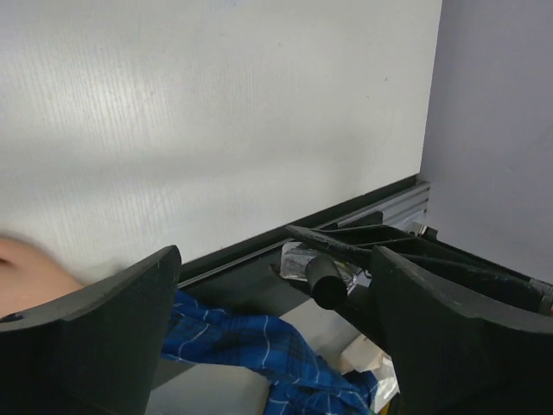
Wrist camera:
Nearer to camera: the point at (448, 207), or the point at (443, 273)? the point at (443, 273)
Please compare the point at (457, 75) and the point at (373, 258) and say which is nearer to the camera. the point at (373, 258)
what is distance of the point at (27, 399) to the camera Roughly 6.4 cm.
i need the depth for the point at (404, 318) About 10.9 cm.
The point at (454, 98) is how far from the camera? Around 73.1 cm.
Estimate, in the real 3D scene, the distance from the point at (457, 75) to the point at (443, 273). I'd say 70.1 cm.
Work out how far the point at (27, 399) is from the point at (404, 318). Estimated: 9.9 cm.
